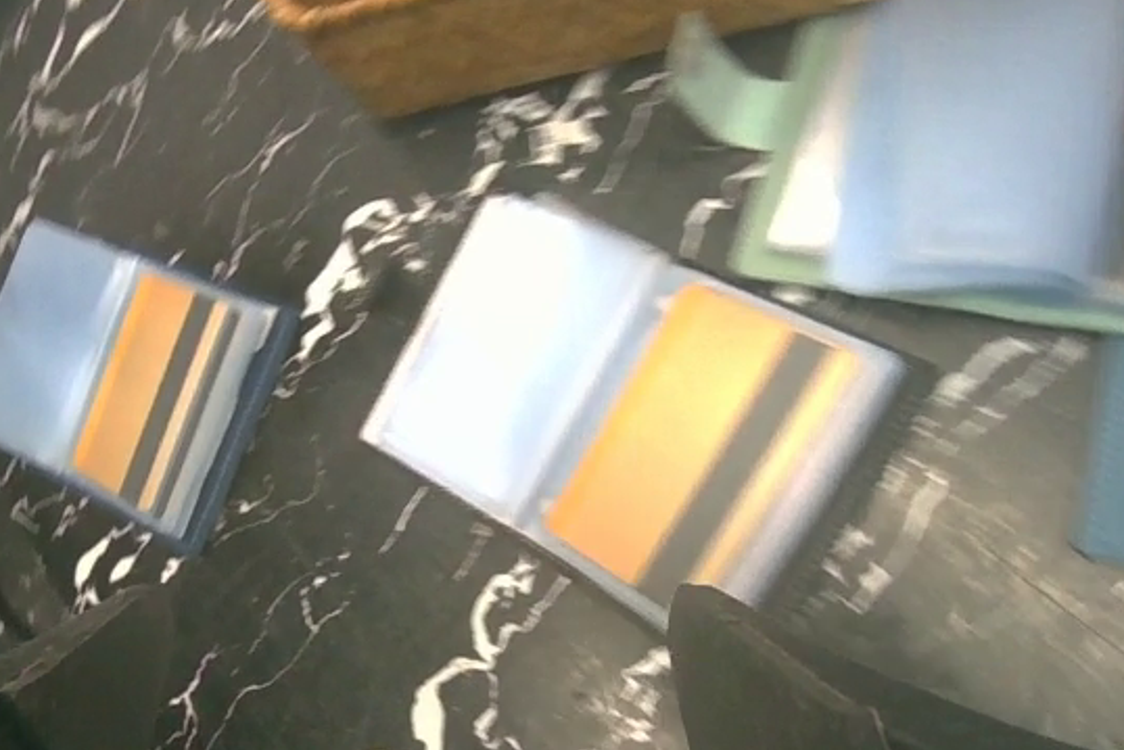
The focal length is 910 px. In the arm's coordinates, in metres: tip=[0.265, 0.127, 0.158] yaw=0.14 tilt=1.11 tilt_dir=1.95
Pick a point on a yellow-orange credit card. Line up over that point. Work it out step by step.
Yellow-orange credit card: at (149, 385)
Going straight down, the gripper lands at: (628, 625)
Offset right in the image ≈ -0.180 m
Offset up in the image ≈ 0.097 m
Image right, in the arm's axes = (cos(yaw), sin(yaw)) = (cos(0.14), sin(0.14)) = (0.990, 0.140)
Image up, in the arm's axes = (-sin(yaw), cos(yaw)) = (-0.140, 0.990)
Move = offset right × image right + offset up × image up = -0.180 × (0.990, 0.140) + 0.097 × (-0.140, 0.990) = (-0.192, 0.071) m
New position = tip + move = (0.265, 0.127) + (-0.192, 0.071) = (0.073, 0.198) m
Distance to move = √((-0.192)² + 0.071²) = 0.205 m
Already lined up (within 0.02 m)? 0.205 ≥ 0.02, so no
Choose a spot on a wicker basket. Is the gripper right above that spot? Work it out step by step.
Wicker basket: at (546, 40)
Going straight down, the gripper lands at: (628, 625)
Offset right in the image ≈ -0.007 m
Offset up in the image ≈ 0.179 m
Image right, in the arm's axes = (cos(yaw), sin(yaw)) = (cos(0.14), sin(0.14)) = (0.990, 0.140)
Image up, in the arm's axes = (-sin(yaw), cos(yaw)) = (-0.140, 0.990)
Move = offset right × image right + offset up × image up = -0.007 × (0.990, 0.140) + 0.179 × (-0.140, 0.990) = (-0.032, 0.176) m
New position = tip + move = (0.265, 0.127) + (-0.032, 0.176) = (0.233, 0.303) m
Distance to move = √((-0.032)² + 0.176²) = 0.179 m
Lined up (within 0.02 m)? 0.179 ≥ 0.02, so no
